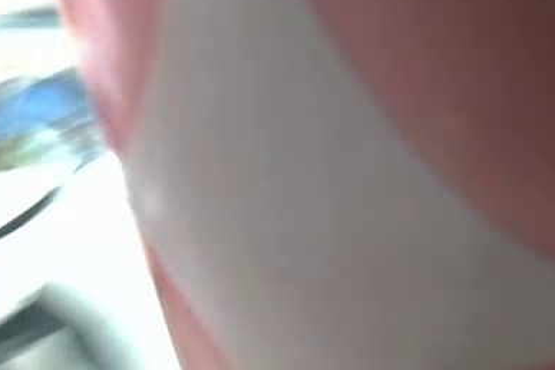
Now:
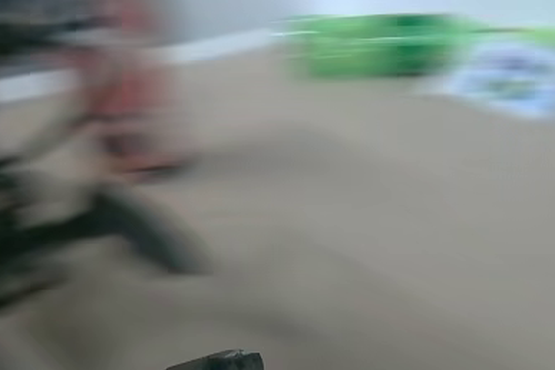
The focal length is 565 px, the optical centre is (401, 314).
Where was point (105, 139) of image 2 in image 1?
hidden
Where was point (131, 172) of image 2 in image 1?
hidden
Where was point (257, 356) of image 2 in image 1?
on the gripper
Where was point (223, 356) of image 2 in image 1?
on the gripper
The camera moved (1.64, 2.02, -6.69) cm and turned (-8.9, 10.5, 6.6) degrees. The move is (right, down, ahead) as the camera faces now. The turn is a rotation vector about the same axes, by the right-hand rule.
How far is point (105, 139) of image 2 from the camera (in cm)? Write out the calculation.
Same point in image 1: hidden, so can't triangulate
Depth by eye ≈ 37.7 cm
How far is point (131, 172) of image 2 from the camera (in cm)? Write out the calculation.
Same point in image 1: hidden, so can't triangulate
Depth by eye ≈ 40.1 cm
